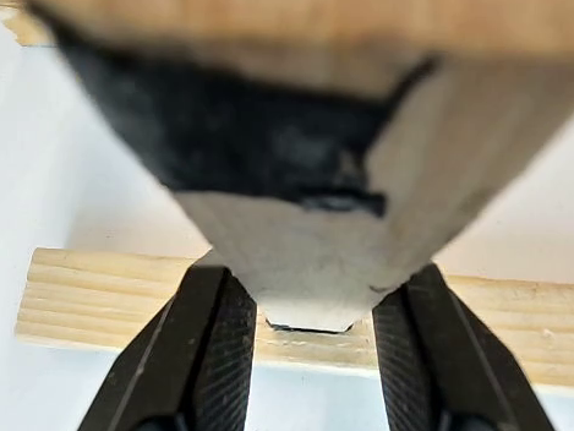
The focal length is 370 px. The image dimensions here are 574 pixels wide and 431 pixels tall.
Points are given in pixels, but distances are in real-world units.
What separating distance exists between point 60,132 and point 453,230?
17.9 cm

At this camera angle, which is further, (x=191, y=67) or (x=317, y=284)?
(x=317, y=284)

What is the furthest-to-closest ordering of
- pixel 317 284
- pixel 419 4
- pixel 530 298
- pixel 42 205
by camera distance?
1. pixel 42 205
2. pixel 530 298
3. pixel 317 284
4. pixel 419 4

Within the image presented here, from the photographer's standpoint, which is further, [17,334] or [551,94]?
[17,334]

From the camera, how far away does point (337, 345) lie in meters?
0.109

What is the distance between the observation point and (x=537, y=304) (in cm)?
11.1

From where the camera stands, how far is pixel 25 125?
6.80 inches

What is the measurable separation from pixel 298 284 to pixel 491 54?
0.045 m

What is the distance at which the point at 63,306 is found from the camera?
130mm

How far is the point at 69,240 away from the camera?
0.151m

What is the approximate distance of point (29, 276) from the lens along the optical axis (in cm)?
13.7

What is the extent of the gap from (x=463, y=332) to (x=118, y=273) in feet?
0.354

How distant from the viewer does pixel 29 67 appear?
0.610ft

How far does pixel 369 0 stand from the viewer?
29 millimetres

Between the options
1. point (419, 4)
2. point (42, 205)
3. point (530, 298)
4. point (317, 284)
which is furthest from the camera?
point (42, 205)

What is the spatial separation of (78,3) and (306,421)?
0.400ft

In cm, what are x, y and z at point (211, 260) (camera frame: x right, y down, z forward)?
(-1.6, 0.9, 7.6)

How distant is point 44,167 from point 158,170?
0.155 m

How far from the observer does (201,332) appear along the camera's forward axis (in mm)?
62

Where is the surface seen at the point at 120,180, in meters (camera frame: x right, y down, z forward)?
(-0.070, -0.015, 0.161)

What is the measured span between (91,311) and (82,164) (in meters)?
0.070

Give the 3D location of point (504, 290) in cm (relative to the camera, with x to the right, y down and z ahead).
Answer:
(6.8, 2.4, 11.4)
